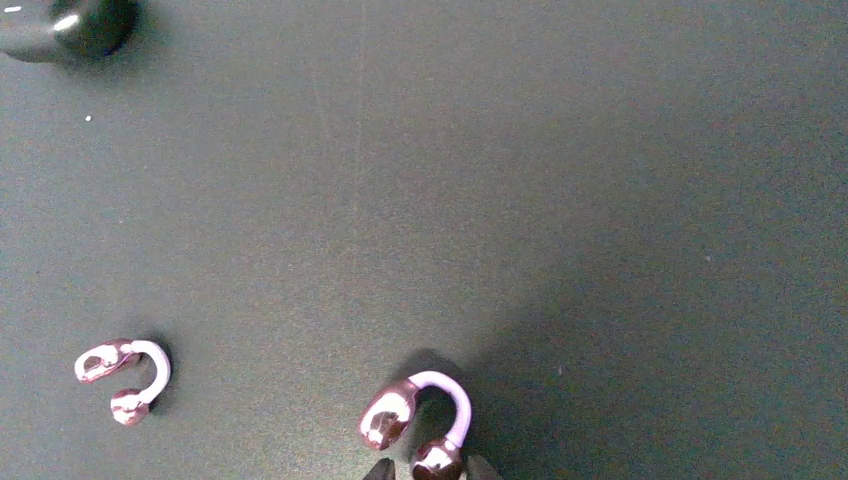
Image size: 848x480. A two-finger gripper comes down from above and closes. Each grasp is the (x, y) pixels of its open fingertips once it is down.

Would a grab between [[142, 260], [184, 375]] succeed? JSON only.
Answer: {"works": false, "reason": "misses"}

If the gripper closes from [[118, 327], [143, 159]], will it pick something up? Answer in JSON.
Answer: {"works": false, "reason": "misses"}

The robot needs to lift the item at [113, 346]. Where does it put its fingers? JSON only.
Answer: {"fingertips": [[122, 466], [151, 290]]}

